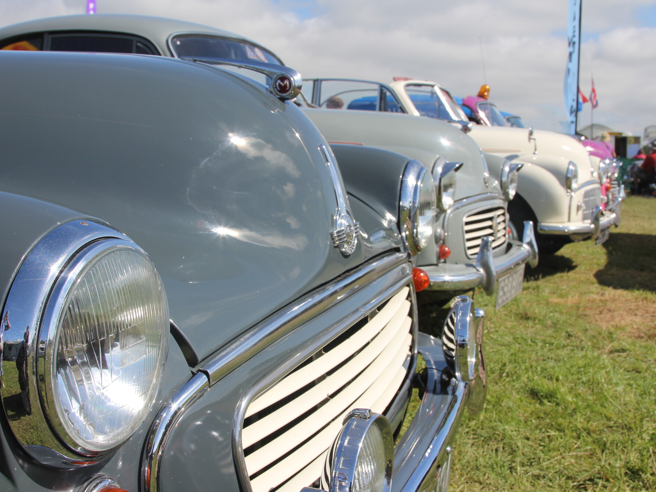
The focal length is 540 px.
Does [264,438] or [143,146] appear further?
[143,146]

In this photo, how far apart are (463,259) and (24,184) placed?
2.63 metres

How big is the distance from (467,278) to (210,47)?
79.8 inches

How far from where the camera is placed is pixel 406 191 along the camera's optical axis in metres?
2.09

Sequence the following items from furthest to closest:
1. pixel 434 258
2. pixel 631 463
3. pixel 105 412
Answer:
pixel 434 258 → pixel 631 463 → pixel 105 412

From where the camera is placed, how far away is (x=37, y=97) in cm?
132

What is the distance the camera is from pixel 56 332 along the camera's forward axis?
0.67 meters

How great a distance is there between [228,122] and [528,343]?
9.04 ft

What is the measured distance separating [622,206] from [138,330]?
46.4 feet

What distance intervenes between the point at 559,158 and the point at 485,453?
3.74 meters

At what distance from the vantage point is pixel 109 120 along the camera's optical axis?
1296 mm

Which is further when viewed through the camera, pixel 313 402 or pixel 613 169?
pixel 613 169

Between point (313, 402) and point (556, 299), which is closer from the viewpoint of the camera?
point (313, 402)

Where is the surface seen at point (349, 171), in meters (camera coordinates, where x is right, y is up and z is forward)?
(0.09, 0.30, 2.19)

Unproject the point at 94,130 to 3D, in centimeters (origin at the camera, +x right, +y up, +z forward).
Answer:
(-55, 27, 127)

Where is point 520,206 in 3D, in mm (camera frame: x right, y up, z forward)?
(1822, 374, 5131)

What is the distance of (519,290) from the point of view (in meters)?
3.76

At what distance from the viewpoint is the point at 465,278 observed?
9.79 ft

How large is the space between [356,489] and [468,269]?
230 cm

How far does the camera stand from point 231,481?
91 centimetres

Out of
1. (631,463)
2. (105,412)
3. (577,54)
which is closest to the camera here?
(105,412)

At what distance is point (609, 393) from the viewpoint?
273 centimetres

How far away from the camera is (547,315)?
4.05 metres
